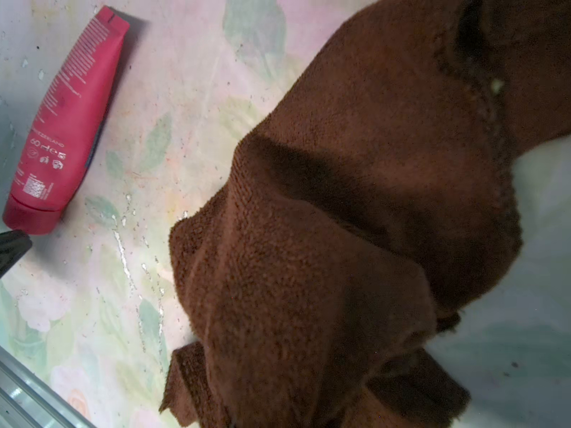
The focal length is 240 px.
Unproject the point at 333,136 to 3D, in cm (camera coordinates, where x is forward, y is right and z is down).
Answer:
(10.5, 2.0, -3.1)

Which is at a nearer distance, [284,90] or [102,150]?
[284,90]

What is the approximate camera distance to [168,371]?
0.148m

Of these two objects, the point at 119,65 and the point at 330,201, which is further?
the point at 119,65

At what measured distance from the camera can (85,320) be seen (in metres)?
0.177

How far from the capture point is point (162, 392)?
15.7 cm

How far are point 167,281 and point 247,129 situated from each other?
0.103m

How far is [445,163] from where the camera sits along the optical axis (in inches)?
3.69

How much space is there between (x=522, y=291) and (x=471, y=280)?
0.022 meters

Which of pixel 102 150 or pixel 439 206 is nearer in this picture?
pixel 439 206

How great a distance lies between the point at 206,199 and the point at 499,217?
129mm

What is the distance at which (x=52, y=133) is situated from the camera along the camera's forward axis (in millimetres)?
141

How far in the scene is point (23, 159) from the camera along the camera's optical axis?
144mm

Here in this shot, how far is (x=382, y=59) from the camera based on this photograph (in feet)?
0.319

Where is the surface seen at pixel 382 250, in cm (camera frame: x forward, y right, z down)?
(8.6, 3.3, 1.2)

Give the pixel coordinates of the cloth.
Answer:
(330, 222)

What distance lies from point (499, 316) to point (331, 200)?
0.254 ft

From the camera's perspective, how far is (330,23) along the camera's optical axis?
0.113 m
